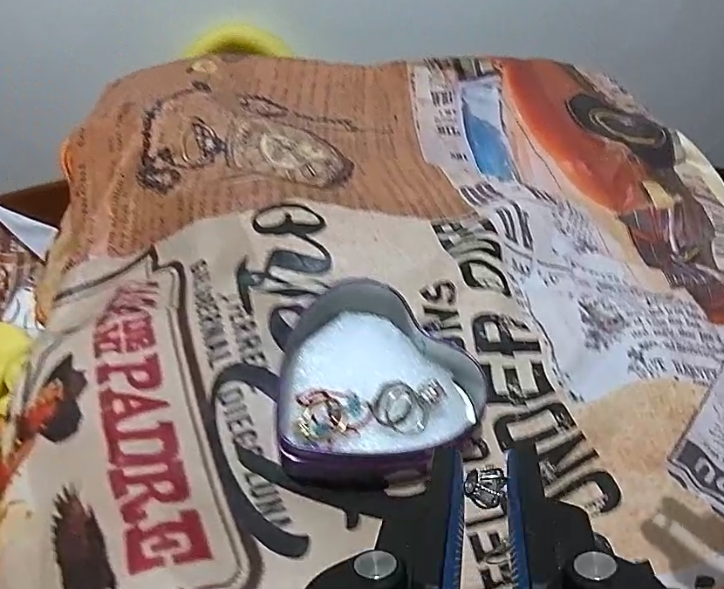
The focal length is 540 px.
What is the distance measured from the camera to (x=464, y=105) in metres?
0.679

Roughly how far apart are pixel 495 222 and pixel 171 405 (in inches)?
10.35

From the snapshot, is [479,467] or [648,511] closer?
[648,511]

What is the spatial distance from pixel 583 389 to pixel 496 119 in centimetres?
47.6

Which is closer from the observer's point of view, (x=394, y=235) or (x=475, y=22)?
(x=394, y=235)

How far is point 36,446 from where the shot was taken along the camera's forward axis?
0.781 feet

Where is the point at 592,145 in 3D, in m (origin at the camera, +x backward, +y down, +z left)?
(-0.603, -0.190, -0.277)

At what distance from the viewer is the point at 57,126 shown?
1232mm

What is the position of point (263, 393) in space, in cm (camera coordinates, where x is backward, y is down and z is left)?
(-27.0, 5.0, 5.2)

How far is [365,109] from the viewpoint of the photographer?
2.117ft

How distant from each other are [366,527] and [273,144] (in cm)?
39.1

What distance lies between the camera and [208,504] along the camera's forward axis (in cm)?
22.0

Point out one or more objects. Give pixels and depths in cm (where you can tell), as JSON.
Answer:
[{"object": "printed bedspread", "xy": [208, 428], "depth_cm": 25.5}, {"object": "small silver ring", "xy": [485, 482]}, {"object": "heart-shaped tin", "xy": [357, 459], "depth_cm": 22.3}]

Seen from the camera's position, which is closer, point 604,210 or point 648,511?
point 648,511

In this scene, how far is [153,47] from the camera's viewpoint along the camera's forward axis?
3.849ft

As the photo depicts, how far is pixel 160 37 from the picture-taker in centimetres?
116.0

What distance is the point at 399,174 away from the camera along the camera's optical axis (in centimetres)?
52.8

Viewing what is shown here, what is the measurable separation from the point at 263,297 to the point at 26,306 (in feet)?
1.255
